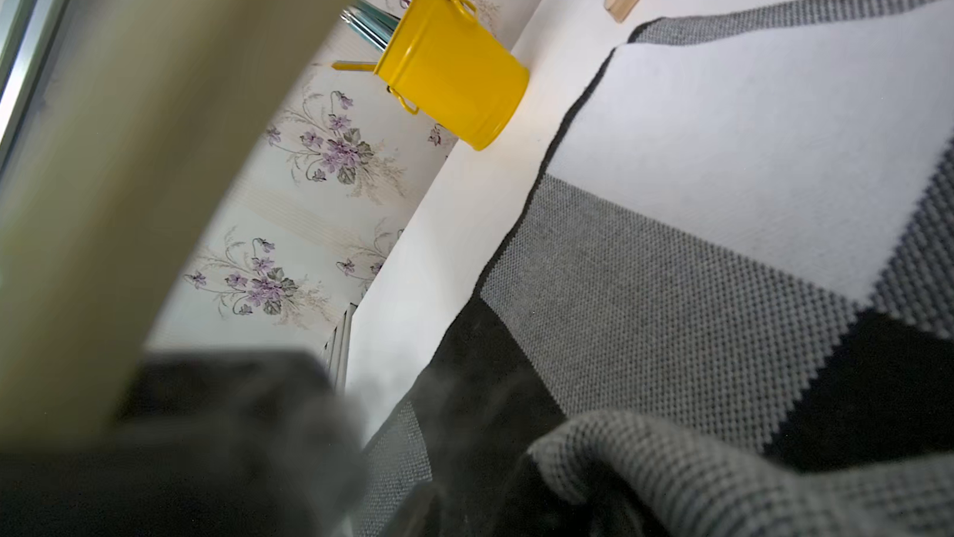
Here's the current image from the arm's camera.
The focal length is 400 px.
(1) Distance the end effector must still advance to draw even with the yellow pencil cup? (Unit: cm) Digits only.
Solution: 32.0
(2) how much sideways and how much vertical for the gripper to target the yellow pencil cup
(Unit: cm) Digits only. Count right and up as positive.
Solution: (-6.2, +8.7)
